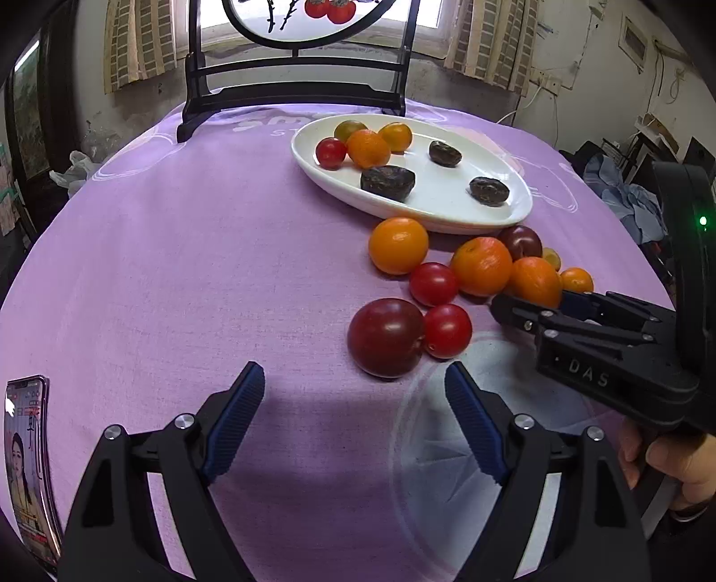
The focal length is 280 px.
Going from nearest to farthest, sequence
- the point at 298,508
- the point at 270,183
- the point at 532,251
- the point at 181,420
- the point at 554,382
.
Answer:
the point at 181,420
the point at 298,508
the point at 554,382
the point at 532,251
the point at 270,183

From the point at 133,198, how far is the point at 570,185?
64.2 cm

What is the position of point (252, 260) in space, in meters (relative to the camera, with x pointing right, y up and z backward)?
(-0.069, 0.024, -0.178)

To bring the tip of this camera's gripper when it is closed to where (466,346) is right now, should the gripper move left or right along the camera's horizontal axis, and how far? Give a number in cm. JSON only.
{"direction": "right", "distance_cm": 6.3}

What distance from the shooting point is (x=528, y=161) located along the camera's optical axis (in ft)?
1.205

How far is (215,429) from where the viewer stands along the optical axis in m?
0.070

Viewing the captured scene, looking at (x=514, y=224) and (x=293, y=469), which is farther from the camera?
(x=514, y=224)

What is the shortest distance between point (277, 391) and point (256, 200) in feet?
0.544

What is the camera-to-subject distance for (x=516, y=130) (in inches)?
19.16

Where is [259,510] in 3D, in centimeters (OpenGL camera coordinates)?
(-4.3, -9.8, -9.1)

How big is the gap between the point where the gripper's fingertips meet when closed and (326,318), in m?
0.039

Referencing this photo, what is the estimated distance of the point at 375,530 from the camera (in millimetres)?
91

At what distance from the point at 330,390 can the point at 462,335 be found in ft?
0.245

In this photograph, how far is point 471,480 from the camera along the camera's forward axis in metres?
0.107

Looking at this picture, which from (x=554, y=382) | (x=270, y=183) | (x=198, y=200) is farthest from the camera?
(x=270, y=183)

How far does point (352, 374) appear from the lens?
0.140m

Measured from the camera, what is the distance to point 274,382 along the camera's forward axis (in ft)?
0.433

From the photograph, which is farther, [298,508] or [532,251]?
[532,251]

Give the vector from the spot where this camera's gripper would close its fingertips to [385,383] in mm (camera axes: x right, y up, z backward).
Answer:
(17, -11, -8)

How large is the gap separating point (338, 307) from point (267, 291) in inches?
1.79

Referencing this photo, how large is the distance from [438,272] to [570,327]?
8.4 centimetres

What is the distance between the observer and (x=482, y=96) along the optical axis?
2.671ft

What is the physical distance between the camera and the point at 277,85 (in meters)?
0.341

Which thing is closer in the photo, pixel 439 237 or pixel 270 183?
pixel 439 237

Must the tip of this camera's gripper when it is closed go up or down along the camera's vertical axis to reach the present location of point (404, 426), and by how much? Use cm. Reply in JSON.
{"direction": "down", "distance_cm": 3.1}

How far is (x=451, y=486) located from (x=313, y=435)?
0.074m

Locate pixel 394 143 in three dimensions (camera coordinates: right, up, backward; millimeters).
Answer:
(48, 177, -285)
